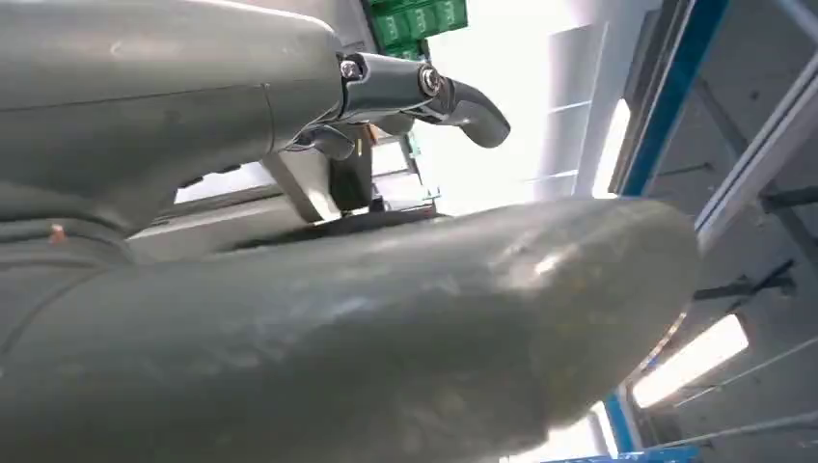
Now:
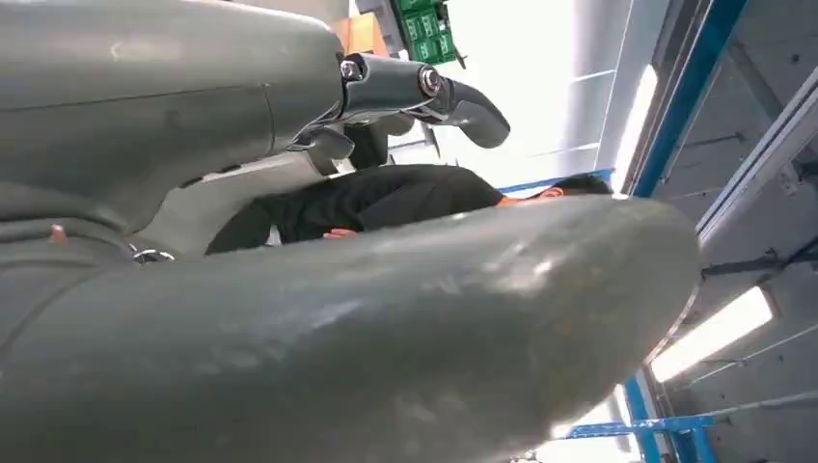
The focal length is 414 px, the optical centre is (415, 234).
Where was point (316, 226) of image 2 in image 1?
hidden
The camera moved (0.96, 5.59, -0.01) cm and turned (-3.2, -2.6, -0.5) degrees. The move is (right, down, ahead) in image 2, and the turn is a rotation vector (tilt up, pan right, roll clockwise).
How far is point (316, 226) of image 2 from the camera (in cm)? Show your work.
Match in image 1: hidden, so can't triangulate
Depth by eye ~ 98.0 cm
